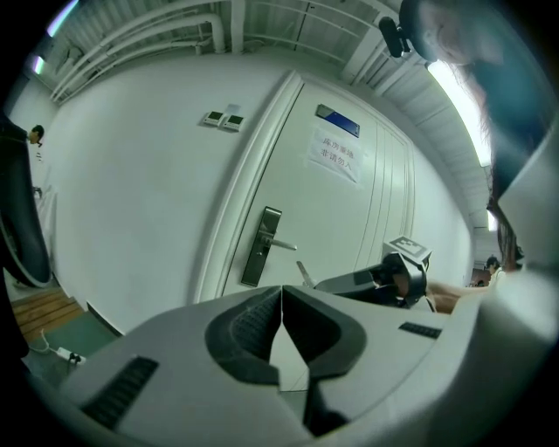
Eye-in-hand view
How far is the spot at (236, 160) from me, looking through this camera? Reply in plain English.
513 millimeters.
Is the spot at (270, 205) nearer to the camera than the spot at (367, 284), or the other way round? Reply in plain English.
It's the spot at (367, 284).
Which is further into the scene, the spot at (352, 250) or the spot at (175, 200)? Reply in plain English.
Farther: the spot at (352, 250)
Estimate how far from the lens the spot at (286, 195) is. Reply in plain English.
Estimated at 543 millimeters.
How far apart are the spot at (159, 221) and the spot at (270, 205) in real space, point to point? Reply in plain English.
About 490 millimeters, straight-line.
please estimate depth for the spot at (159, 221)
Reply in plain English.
449 millimeters or so.
